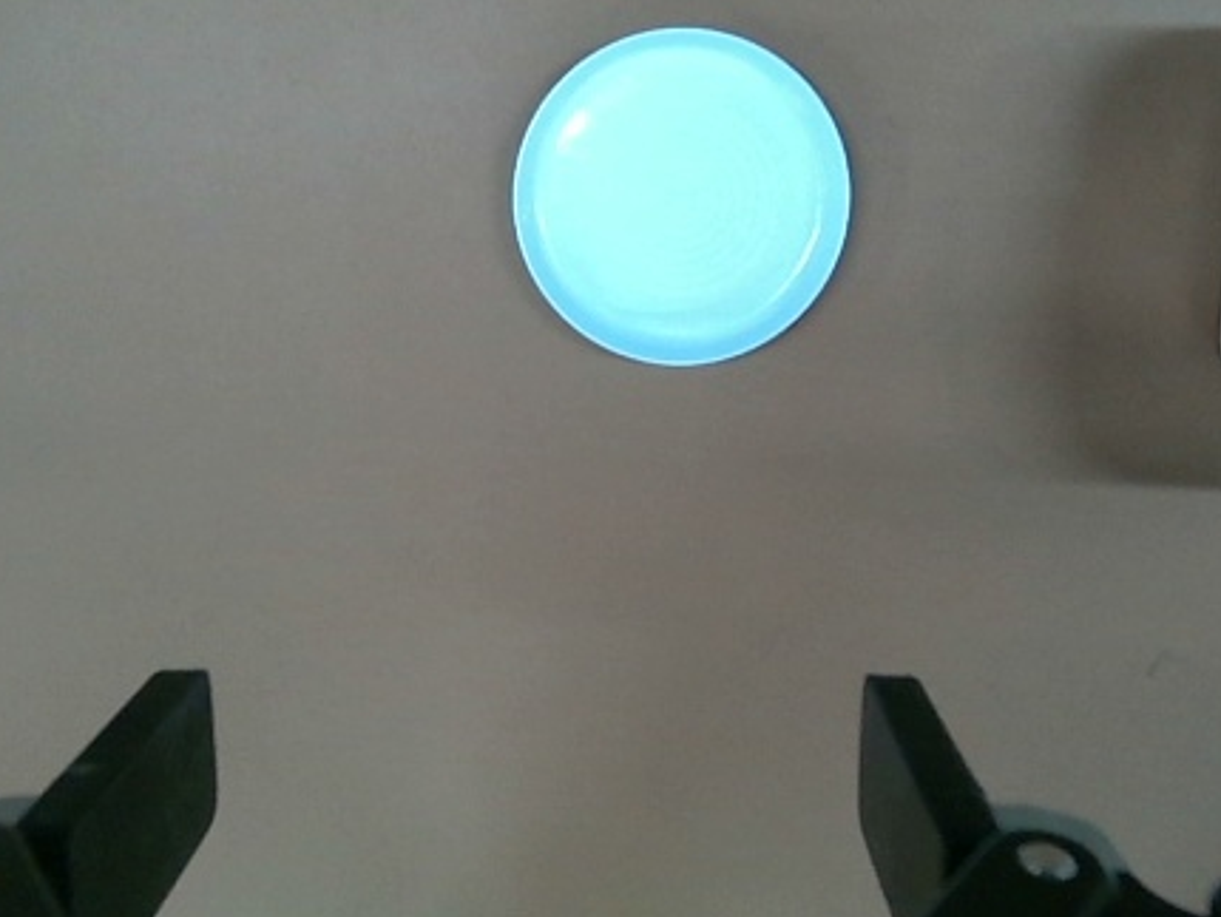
Is the width of the blue plate above 400mm? No
the depth at the blue plate? Roughly 616mm from the viewpoint.
